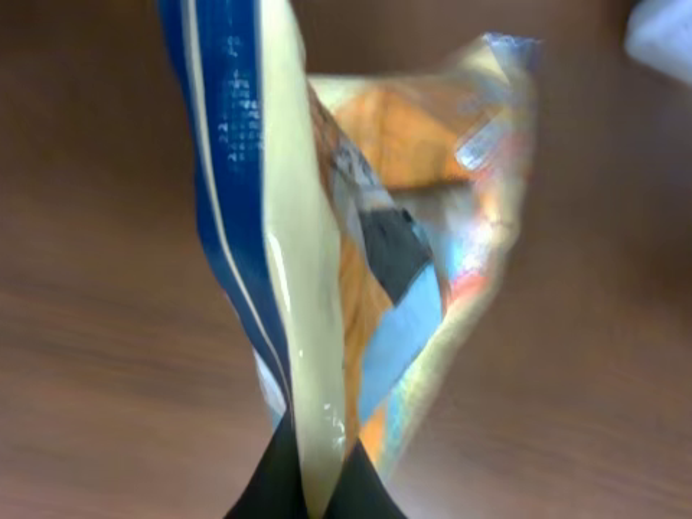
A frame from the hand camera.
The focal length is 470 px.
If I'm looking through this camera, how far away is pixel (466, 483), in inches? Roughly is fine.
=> 10 in
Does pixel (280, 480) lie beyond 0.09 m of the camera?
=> No
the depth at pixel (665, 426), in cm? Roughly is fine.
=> 32 cm
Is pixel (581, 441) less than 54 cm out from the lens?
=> Yes
